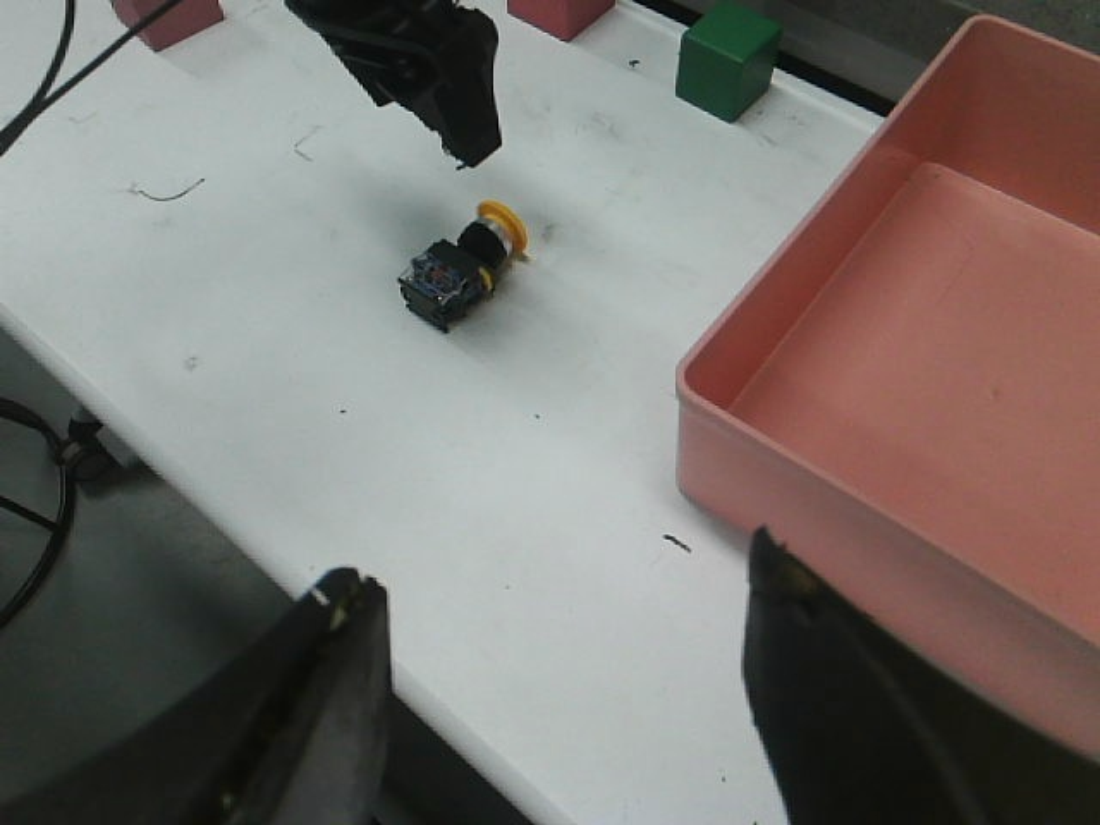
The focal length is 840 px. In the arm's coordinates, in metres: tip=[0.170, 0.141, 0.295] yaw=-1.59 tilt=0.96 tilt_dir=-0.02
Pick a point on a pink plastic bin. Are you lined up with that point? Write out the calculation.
Pink plastic bin: at (891, 399)
Going straight down, the gripper lands: below the picture
Gap right in the picture ~ 0.177 m
Gap up in the picture ~ 0.212 m
Picture right, in the arm's axes = (cos(yaw), sin(yaw)) = (cos(-1.59), sin(-1.59)) = (-0.019, -1.000)
Picture up, in the arm's axes = (-sin(yaw), cos(yaw)) = (1.000, -0.019)
Move = gap right * picture right + gap up * picture up = 0.177 * (-0.019, -1.000) + 0.212 * (1.000, -0.019) = (0.209, -0.181) m
Goal = tip + move = (0.170, 0.141) + (0.209, -0.181) = (0.379, -0.040) m
Length of the move = sqrt(0.209**2 + (-0.181)**2) = 0.276 m
Lined up (within 0.02 m)? 0.276 >= 0.02, so no
